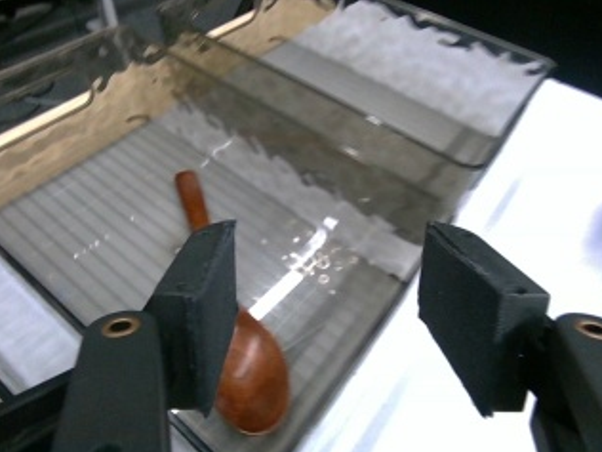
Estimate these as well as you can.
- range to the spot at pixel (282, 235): 27.7 cm
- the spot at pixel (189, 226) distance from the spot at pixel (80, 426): 23.2 cm
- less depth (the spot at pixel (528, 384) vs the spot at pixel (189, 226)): The spot at pixel (528, 384)
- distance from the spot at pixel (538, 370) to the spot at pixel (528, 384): 0.4 cm
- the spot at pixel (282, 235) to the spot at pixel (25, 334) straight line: 15.9 cm
